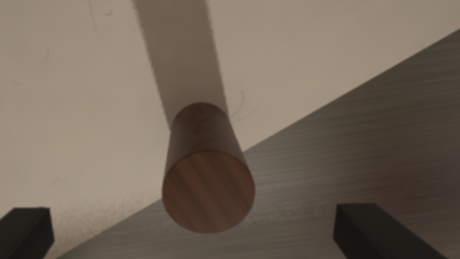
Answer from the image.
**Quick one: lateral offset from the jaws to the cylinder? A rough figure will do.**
right by 5 mm

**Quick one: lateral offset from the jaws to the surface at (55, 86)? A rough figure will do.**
left by 71 mm

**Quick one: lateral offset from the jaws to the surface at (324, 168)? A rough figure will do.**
right by 76 mm

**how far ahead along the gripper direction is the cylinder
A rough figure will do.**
about 29 mm

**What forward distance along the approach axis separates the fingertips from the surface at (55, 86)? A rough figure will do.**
about 103 mm

